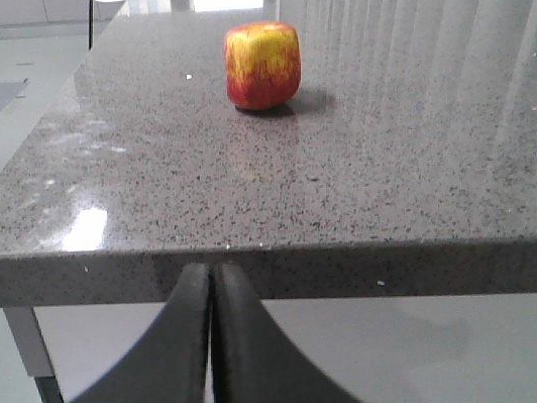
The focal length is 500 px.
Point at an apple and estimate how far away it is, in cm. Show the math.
Position in the image: (262, 65)
Edge pixels: (226, 69), (300, 63)
Size in pixels = sqrt((300 - 226)**2 + (69 - 63)**2) = 74 px
Physical size ~ 6.0 cm
Depth = focal length * physical size / size in pixels = 500 * 6.0 / 74 = 40.5 cm
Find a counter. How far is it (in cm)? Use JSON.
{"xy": [194, 192], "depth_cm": 31.8}
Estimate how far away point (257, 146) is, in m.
0.366
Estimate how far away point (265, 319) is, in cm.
9.1
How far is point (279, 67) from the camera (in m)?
0.393
